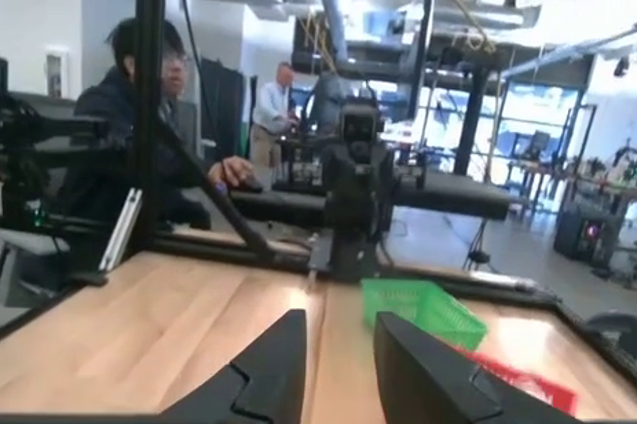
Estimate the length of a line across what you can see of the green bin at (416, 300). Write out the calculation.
Actual size ~ 15.7 cm
Edges: (363, 296), (485, 324)
Size in pixels = sqrt((485 - 363)**2 + (324 - 296)**2) = 125 px
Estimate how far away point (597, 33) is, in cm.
444.3
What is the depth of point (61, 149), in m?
0.786
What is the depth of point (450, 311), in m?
0.589
